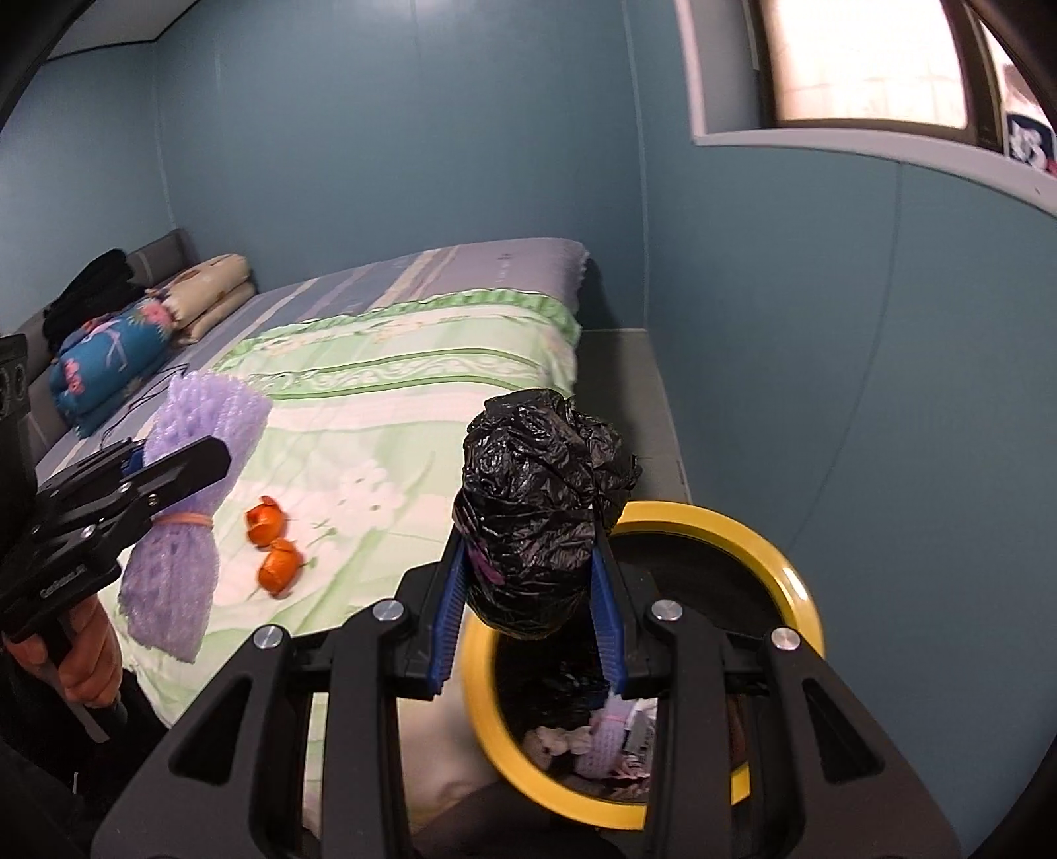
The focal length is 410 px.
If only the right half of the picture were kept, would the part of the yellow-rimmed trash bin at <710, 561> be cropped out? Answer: no
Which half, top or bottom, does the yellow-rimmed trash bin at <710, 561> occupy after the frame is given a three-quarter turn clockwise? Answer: top
